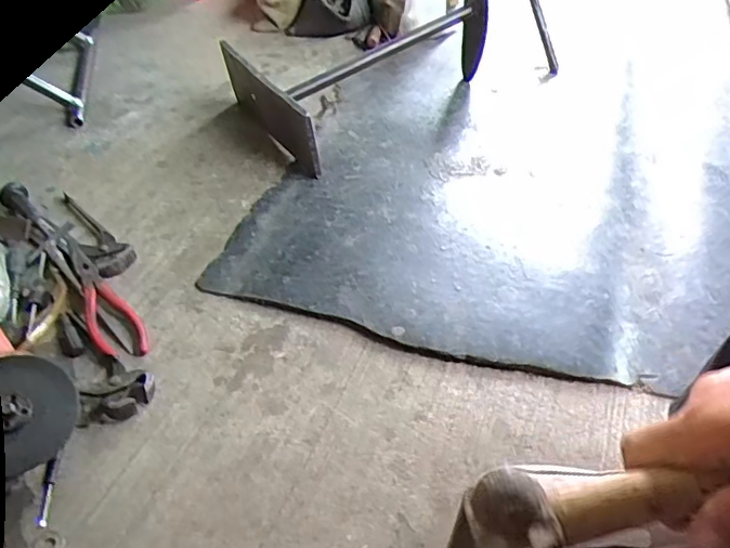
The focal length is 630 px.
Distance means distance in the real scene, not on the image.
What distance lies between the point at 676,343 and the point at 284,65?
66.0 cm

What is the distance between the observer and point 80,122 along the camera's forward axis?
812 millimetres

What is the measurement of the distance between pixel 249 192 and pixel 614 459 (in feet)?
1.650

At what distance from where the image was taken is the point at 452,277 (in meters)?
0.714

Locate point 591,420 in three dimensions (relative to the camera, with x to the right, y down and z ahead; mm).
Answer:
(216, 140, 603)

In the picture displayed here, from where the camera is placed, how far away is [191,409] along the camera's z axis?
0.577 m

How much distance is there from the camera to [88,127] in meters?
0.813

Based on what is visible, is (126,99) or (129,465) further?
(126,99)

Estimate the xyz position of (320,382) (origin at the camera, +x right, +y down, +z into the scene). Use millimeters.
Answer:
(-44, 106, 616)

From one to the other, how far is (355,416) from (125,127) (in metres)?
0.505

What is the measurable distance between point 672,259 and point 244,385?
52.0 cm

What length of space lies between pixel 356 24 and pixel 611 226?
49.4 centimetres

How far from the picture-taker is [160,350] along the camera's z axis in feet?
2.020

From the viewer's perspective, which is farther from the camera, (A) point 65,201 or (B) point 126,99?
(B) point 126,99

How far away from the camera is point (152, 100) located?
86.5cm

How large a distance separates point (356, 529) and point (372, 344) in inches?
7.50

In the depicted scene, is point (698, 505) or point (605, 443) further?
point (605, 443)

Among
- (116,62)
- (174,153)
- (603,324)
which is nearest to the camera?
(603,324)

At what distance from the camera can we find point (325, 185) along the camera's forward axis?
79.3cm

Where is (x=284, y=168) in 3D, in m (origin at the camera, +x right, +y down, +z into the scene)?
(-0.103, -0.135, 0.812)

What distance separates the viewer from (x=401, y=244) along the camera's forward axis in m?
0.741

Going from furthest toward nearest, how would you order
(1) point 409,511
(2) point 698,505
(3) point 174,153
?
(3) point 174,153 → (1) point 409,511 → (2) point 698,505

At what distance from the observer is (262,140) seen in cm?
84.2
